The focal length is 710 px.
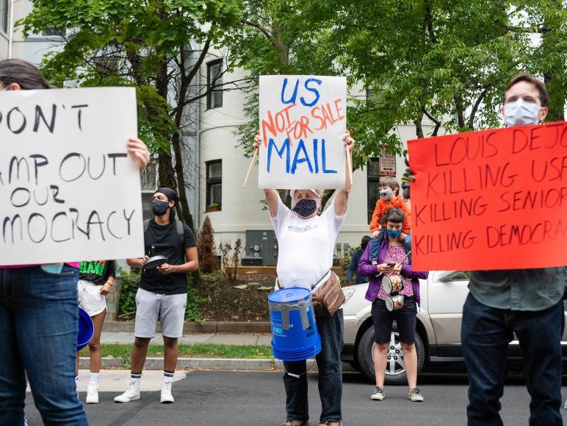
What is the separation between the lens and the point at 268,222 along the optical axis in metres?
25.3

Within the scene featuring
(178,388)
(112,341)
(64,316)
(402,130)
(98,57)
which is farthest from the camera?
(402,130)

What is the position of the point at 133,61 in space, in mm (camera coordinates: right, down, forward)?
(-3310, -3333, 15605)

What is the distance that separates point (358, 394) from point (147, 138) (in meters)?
7.38

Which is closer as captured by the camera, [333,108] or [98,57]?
[333,108]

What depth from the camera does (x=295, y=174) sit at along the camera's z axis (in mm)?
5319

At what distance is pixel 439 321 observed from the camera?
858cm

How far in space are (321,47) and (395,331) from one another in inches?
273

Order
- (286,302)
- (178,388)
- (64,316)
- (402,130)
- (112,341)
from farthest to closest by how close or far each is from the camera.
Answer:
(402,130)
(112,341)
(178,388)
(286,302)
(64,316)

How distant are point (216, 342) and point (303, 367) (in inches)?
275

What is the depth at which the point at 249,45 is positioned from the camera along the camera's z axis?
15.1 metres

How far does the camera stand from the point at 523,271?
3.42 metres

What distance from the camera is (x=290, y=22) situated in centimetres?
1325

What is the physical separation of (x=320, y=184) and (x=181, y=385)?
165 inches

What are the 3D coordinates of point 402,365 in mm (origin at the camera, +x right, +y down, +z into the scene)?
(1408, 1806, 8473)

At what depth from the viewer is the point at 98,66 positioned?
15171mm

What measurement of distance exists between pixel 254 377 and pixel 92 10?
263 inches

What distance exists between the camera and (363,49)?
12818 millimetres

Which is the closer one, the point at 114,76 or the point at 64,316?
the point at 64,316

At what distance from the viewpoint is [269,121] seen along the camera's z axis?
543 cm

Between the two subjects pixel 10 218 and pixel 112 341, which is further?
pixel 112 341

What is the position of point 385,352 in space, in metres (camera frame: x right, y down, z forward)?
(1.07, 1.44, 7.42)

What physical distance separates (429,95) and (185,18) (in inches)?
178
